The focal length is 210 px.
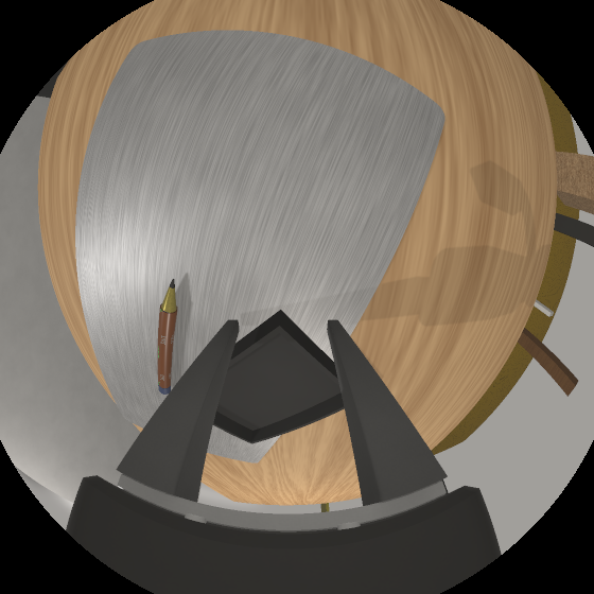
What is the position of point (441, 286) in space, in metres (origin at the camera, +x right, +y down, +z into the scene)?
(0.117, -0.008, 0.137)

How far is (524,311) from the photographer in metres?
0.159

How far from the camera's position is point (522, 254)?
0.123m

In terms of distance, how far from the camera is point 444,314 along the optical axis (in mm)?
149

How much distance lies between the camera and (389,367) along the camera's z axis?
0.172m

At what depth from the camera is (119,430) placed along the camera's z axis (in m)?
0.418

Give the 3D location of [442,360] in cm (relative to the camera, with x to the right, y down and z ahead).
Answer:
(15.8, 6.8, 17.6)

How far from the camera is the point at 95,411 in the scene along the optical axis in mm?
343

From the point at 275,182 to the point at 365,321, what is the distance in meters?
0.113

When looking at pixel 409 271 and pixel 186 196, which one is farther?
pixel 409 271

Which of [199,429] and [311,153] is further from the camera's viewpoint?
[311,153]

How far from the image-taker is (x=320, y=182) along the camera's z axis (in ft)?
0.336

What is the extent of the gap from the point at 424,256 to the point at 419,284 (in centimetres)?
2.2

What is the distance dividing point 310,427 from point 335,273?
0.196 m

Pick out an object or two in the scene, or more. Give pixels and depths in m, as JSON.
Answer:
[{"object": "marker", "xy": [167, 338], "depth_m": 0.130}, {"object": "tray", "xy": [277, 383], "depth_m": 0.165}]

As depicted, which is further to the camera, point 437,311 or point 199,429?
point 437,311

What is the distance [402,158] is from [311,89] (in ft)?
0.227

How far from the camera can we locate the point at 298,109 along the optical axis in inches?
3.21
